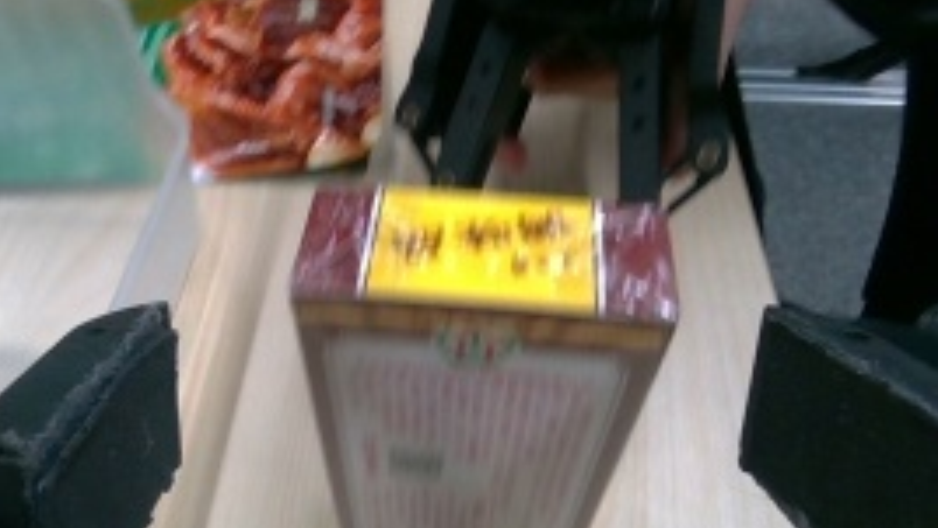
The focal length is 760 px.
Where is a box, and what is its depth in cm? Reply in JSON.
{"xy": [484, 302], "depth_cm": 12.5}
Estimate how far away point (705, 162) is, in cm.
18.8
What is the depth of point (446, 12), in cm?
21.2
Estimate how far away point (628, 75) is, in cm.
19.5
